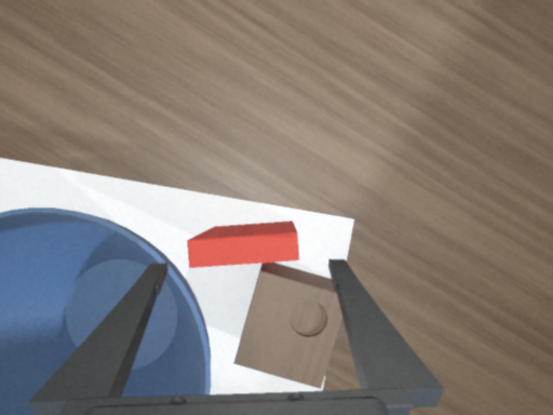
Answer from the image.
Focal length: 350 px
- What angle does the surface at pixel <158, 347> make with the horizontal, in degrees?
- about 1°
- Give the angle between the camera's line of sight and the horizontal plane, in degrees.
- about 87°
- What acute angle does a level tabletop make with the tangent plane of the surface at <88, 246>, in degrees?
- about 59°
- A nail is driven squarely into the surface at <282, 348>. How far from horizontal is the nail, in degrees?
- about 90°
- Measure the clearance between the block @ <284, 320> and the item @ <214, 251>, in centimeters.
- about 1.3 cm
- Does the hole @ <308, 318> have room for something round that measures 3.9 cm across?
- no
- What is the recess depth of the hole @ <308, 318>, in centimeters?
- about 0.3 cm
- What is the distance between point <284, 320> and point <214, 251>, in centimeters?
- about 7.9 cm
